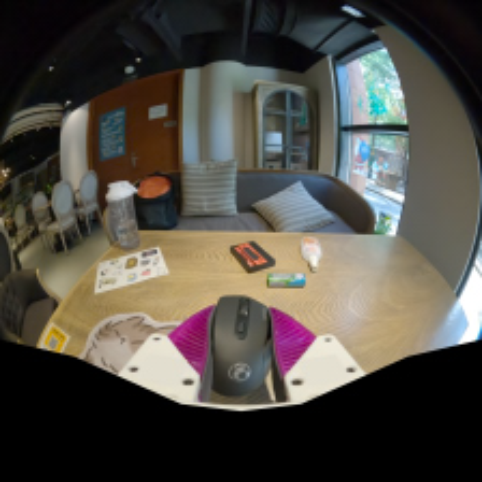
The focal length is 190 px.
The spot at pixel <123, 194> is 7.4 inches above the table.
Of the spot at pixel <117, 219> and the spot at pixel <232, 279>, the spot at pixel <232, 279> is lower.
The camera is 11.3 inches above the table.
